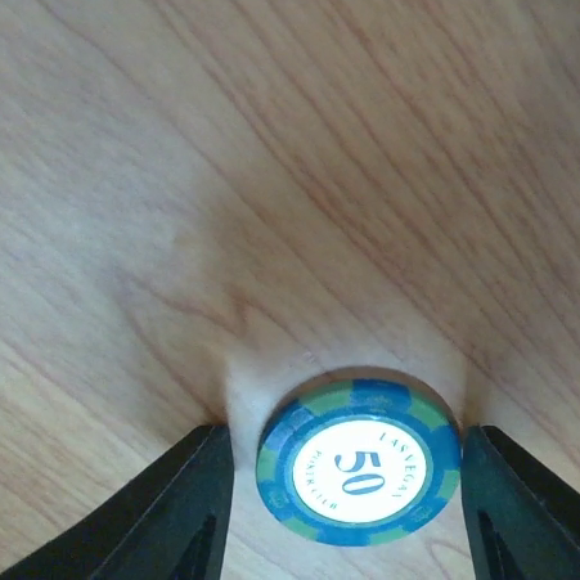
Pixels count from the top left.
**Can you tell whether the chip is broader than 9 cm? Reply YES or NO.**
NO

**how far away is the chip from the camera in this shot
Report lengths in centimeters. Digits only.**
9.4

